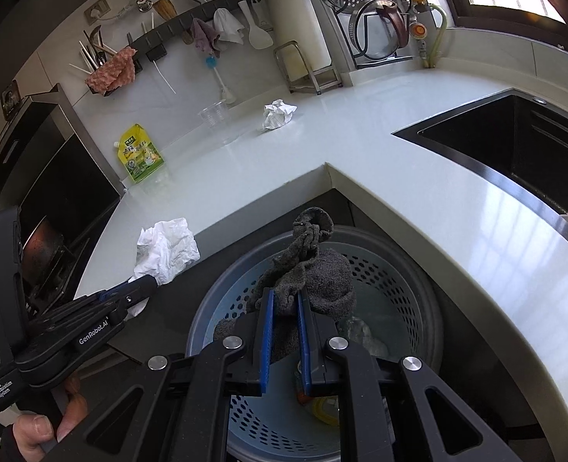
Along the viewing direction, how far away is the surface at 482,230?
I'd say 12.2 centimetres.
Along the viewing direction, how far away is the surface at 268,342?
I'd say 7.8 centimetres.
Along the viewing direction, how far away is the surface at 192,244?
I'd say 19.8 centimetres.
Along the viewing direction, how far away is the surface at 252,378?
I'd say 6.2 centimetres.
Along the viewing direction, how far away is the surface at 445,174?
I'd say 17.3 centimetres.
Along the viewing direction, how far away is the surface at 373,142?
I'd say 25.9 centimetres.
